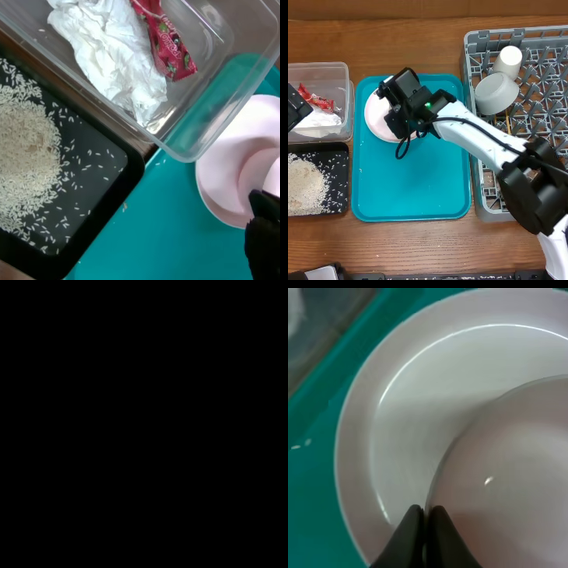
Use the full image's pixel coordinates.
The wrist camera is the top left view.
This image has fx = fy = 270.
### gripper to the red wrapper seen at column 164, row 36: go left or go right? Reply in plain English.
To line up with the red wrapper seen at column 164, row 36, the gripper must shift right.

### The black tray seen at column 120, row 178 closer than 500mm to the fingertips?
Yes.

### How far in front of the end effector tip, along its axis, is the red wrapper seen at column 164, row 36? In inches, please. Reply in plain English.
In the gripper's forward direction, the gap from the tips to the red wrapper seen at column 164, row 36 measures 8.9in.

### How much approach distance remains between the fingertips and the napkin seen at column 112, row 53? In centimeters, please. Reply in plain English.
Counting only the direction the gripper points, the napkin seen at column 112, row 53 is ahead of the jaw tips by 23.4cm.

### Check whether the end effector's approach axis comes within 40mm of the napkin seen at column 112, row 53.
Yes.

